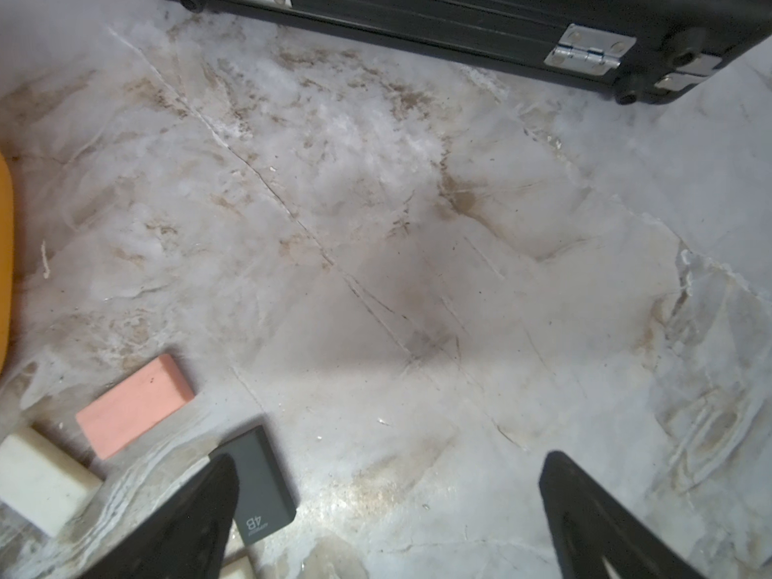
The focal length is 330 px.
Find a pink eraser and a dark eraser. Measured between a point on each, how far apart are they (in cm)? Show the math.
Pink eraser: pixel (153, 392), depth ~ 15.7 cm
Dark eraser: pixel (265, 512), depth ~ 15.6 cm
Difference in the image plane ~ 7.4 cm
Depth difference = 15.7 - 15.6 = 0.1 cm
Straight-line distance = sqrt(difference in the image plane**2 + depth difference**2) = sqrt(7.4**2 + 0.1**2) = 7.4 cm
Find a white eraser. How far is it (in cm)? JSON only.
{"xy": [45, 485], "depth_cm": 15.1}
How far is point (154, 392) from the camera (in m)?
0.157
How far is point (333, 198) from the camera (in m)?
0.179
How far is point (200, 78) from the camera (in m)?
0.178
